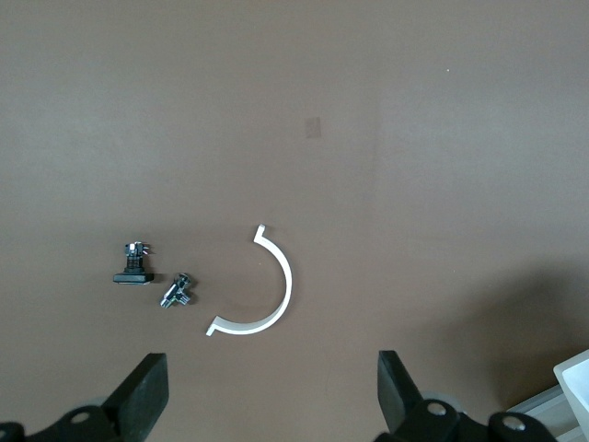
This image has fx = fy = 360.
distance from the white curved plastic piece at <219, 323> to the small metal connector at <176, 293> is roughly 83 mm
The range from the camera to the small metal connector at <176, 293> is 556 mm.
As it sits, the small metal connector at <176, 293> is 17 mm tall.
